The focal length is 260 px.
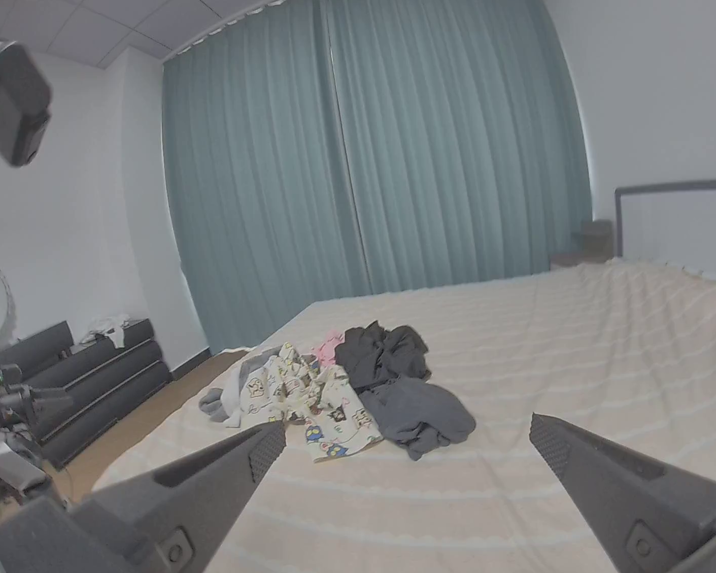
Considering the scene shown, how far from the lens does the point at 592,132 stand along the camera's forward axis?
45.13 inches

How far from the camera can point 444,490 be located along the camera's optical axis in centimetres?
31.3

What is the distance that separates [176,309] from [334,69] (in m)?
2.258

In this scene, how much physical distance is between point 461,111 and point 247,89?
5.275 feet

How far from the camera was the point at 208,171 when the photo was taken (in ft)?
6.376

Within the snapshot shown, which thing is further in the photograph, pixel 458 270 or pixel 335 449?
pixel 458 270

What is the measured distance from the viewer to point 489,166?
147.4cm

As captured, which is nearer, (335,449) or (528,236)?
(335,449)

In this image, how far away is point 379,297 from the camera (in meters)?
1.562

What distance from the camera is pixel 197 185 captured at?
6.541ft

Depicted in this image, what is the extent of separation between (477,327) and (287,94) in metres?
1.982

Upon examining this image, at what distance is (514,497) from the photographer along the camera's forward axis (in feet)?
0.844

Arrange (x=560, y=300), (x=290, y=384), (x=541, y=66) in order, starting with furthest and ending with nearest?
(x=541, y=66) > (x=560, y=300) > (x=290, y=384)

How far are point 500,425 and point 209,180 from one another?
95.56 inches

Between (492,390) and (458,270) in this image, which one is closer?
(492,390)

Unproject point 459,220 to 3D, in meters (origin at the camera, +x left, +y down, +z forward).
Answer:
(-0.655, -0.437, 1.604)

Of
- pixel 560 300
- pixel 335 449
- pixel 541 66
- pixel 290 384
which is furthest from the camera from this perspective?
pixel 541 66

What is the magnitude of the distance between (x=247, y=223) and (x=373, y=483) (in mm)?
1998

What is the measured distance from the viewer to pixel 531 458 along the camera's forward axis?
308 millimetres

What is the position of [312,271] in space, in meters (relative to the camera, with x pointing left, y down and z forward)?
(0.336, -0.111, 1.933)

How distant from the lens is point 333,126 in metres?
1.639

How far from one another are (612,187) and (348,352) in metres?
1.807

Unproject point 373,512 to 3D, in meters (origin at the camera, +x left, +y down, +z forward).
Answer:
(-0.010, 0.326, 0.306)
